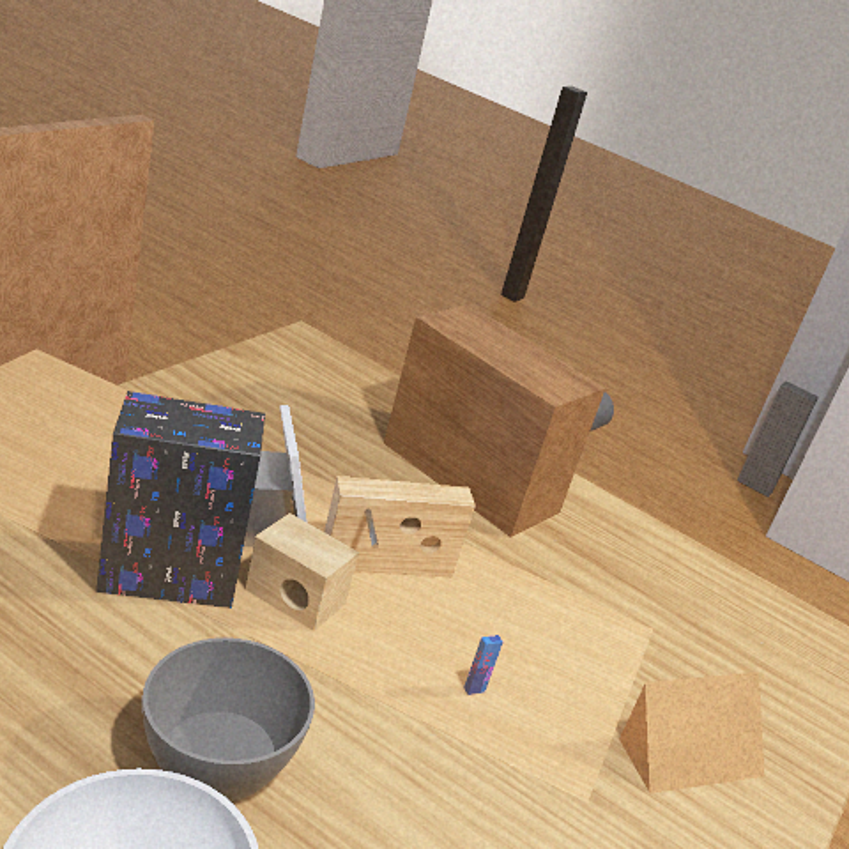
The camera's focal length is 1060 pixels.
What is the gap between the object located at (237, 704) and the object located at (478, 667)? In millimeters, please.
Roughly 135 mm

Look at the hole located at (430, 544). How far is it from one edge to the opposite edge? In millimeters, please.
Roughly 18 mm

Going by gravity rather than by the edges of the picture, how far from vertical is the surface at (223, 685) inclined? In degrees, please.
Roughly 20°

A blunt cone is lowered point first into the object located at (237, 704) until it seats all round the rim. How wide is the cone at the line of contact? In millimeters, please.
Roughly 98 mm

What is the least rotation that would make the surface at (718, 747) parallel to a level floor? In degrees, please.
Roughly 50°

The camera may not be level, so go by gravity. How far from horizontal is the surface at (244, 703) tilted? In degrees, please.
Roughly 66°

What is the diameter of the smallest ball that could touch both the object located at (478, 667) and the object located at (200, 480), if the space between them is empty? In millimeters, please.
Roughly 182 mm

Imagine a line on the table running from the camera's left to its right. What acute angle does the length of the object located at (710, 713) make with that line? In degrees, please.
Roughly 18°

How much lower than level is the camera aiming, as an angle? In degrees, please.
Roughly 30°

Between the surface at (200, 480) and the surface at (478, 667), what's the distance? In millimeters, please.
Roughly 237 mm

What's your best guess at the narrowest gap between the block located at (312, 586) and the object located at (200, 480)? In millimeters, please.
Roughly 8 mm

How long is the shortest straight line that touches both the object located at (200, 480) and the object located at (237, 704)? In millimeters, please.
Roughly 86 mm

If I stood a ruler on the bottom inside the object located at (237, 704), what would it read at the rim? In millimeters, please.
Roughly 50 mm

